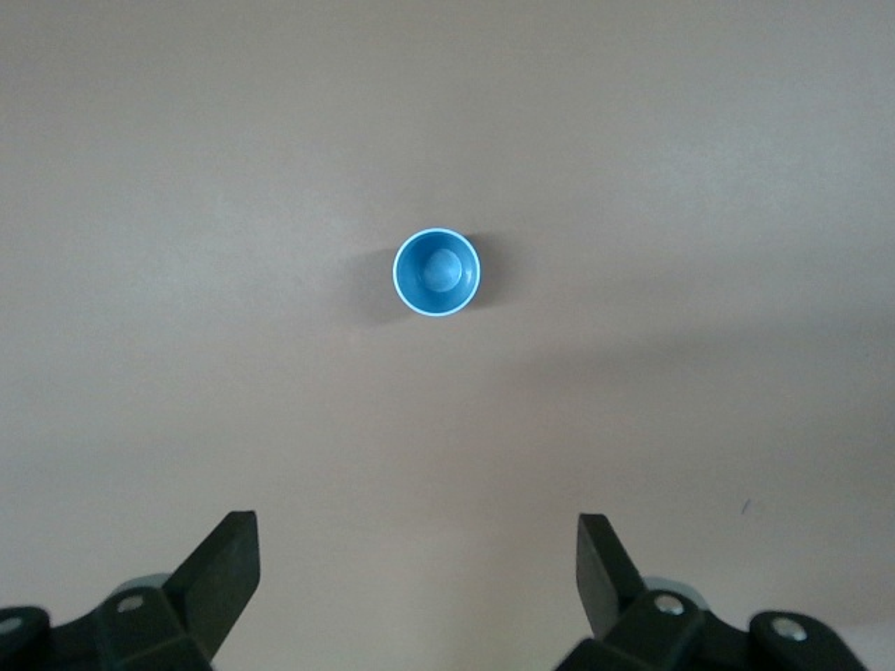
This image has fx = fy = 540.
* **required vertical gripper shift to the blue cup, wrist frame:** up 9.8 centimetres
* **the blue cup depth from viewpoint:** 57.1 centimetres
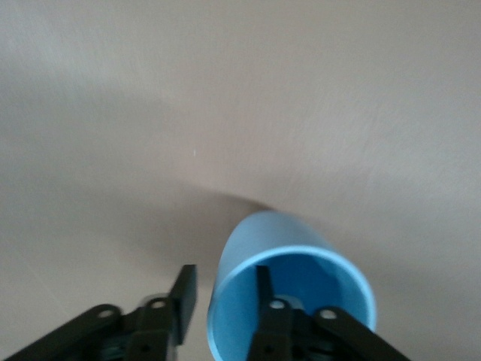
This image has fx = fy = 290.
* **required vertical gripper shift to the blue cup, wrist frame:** up 0.2 centimetres
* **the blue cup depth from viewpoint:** 18.1 centimetres
